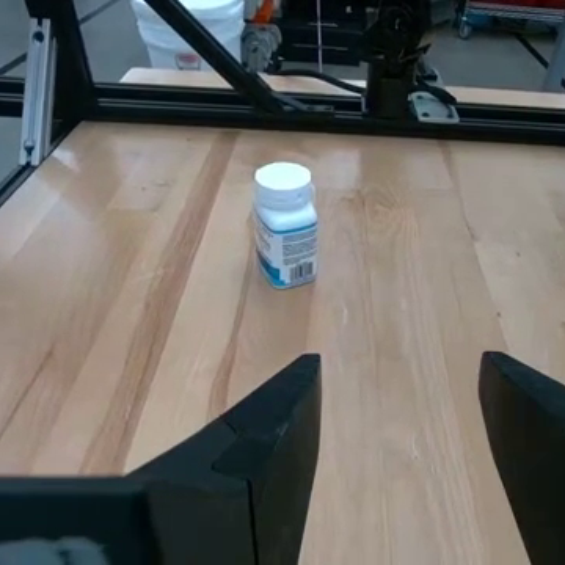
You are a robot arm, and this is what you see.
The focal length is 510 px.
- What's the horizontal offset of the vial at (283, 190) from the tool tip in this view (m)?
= 0.058 to the left
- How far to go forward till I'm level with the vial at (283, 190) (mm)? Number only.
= 254
